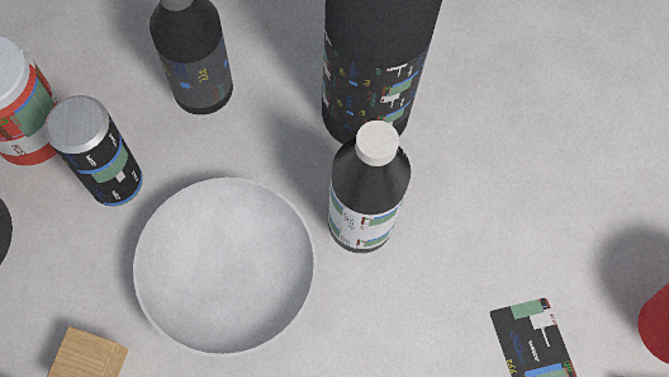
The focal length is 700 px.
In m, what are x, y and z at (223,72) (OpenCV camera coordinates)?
(-0.107, -0.111, 0.664)

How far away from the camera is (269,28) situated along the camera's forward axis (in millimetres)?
746

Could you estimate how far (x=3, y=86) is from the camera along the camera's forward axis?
57.1cm

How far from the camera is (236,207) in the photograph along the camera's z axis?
2.140 feet

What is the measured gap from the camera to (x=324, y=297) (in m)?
0.64

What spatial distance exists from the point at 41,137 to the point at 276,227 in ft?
0.79

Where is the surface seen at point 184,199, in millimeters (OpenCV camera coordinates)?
(-138, 11, 633)

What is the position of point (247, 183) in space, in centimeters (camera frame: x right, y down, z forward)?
(-7.9, -0.5, 63.2)

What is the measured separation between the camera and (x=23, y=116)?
1.967 feet

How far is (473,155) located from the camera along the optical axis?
69.9 centimetres

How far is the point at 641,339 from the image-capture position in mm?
640

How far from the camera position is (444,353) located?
2.064ft

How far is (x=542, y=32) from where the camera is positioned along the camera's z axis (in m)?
0.75
